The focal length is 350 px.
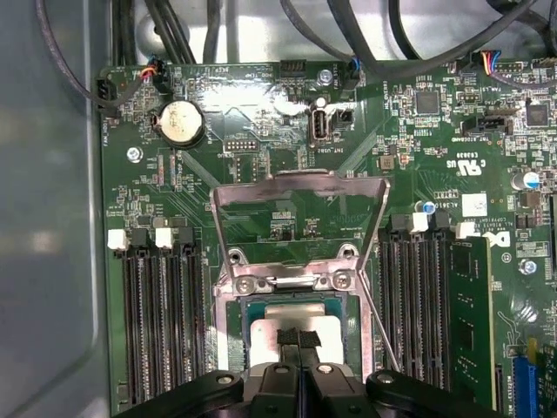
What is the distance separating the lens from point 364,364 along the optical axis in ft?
0.561

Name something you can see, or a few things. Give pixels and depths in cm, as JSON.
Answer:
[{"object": "socket", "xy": [287, 280], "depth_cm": 16.5}, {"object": "cpu", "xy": [271, 326], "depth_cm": 16.2}]

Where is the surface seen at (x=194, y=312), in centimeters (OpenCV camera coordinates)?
(-4.1, 4.8, 16.7)

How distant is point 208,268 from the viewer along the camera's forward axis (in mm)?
169

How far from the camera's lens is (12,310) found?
0.359ft

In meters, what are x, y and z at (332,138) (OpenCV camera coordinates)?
(0.027, -0.038, 0.173)

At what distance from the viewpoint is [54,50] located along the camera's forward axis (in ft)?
0.422

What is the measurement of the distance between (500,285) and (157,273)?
0.174 meters

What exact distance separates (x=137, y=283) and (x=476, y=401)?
0.163 meters

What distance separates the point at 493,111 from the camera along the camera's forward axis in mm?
174

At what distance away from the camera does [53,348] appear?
129mm

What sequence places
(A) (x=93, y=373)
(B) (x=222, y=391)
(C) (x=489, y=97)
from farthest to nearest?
(C) (x=489, y=97)
(A) (x=93, y=373)
(B) (x=222, y=391)

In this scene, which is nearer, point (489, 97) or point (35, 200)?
point (35, 200)

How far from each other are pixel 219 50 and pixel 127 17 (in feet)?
0.172

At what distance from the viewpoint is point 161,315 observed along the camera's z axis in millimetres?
167

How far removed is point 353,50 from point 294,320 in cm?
12.3

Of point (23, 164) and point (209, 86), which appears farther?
point (209, 86)

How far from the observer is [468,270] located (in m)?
0.153
